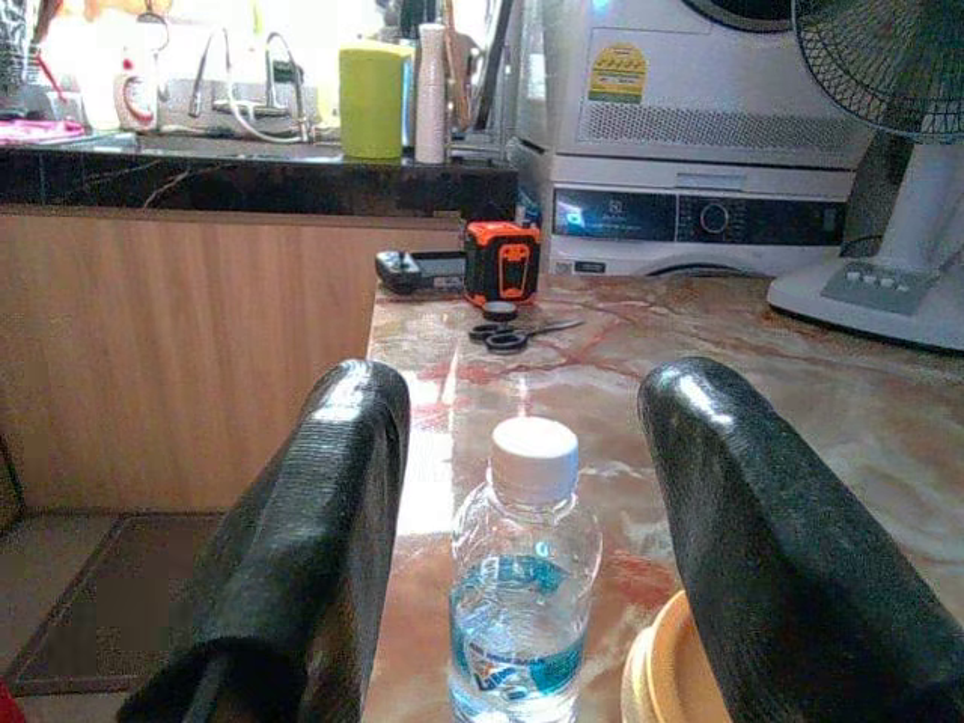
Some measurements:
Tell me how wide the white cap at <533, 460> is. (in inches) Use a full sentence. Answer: For the white cap at <533, 460>, the width is 1.1 in.
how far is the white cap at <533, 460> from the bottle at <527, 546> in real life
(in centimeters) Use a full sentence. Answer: The vector from the bottle at <527, 546> to the white cap at <533, 460> has a length of 3.2 cm.
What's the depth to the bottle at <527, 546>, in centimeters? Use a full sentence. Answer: The distance from the camera to the bottle at <527, 546> is 20.7 cm.
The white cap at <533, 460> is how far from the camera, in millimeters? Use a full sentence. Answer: Looking through the camera, the white cap at <533, 460> is about 198 mm away.
